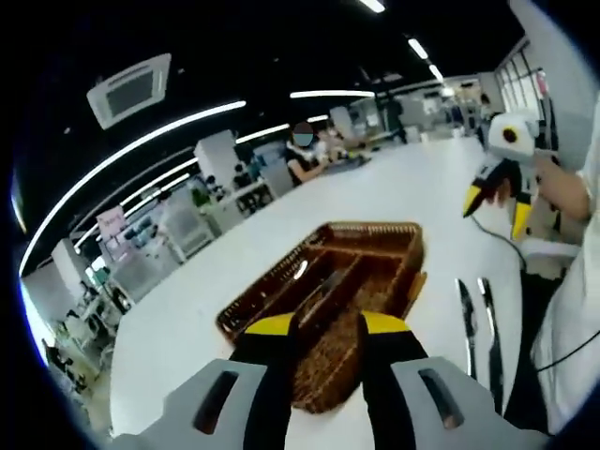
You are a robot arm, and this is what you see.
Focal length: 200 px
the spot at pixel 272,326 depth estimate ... 0.093 m
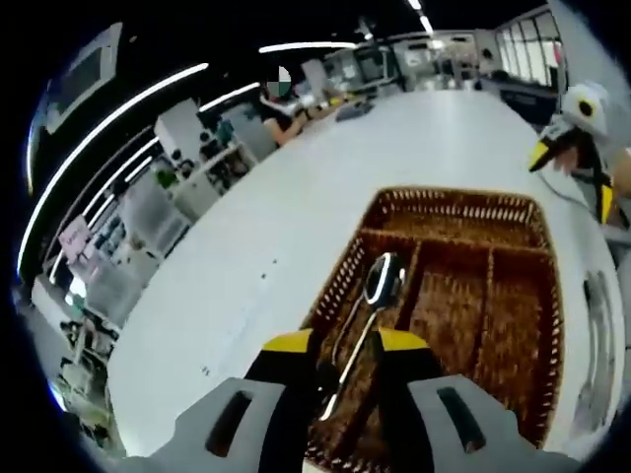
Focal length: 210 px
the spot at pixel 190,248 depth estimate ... 0.562 m
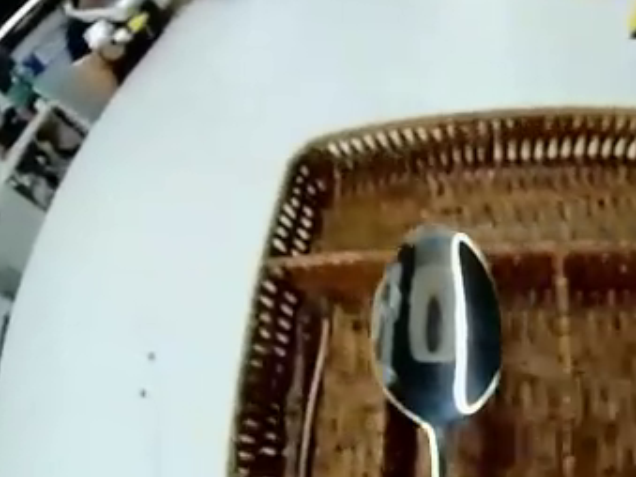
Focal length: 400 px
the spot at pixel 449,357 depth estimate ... 0.109 m
